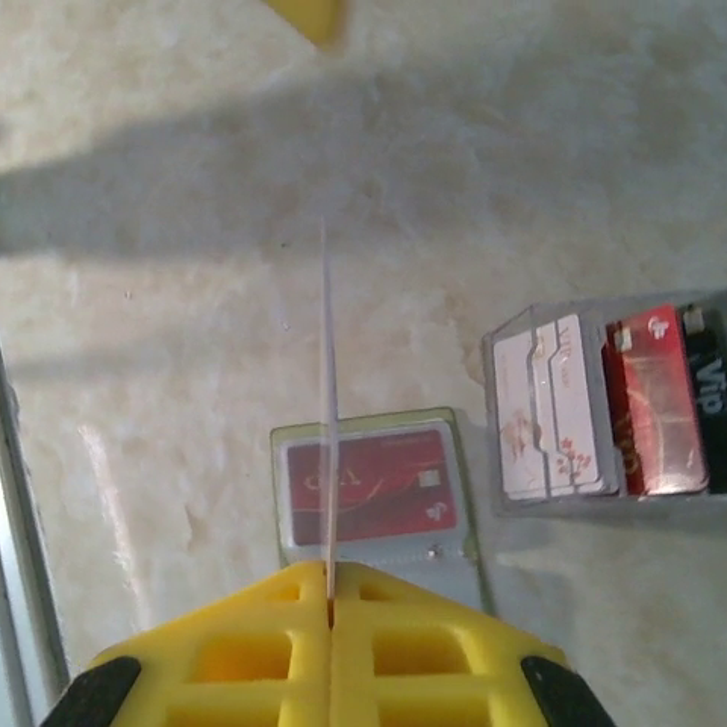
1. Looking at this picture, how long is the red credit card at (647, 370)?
It comes to about 8.7 cm.
